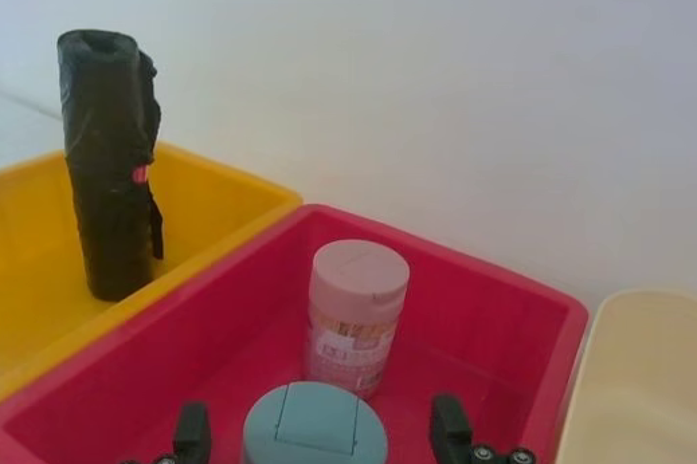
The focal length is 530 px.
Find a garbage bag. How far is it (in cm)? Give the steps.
Pixel: (110, 107)
Edge pixels: (67, 167), (152, 160)
Size in the image = sqrt((152 - 67)^2 + (167 - 160)^2) = 85 px
True size: about 4.8 cm
Distance = focal length * true size / size in the image = 530 * 4.8 / 85 = 29.9 cm
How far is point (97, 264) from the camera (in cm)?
34.1
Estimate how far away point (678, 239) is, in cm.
32.0
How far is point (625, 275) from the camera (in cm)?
34.8
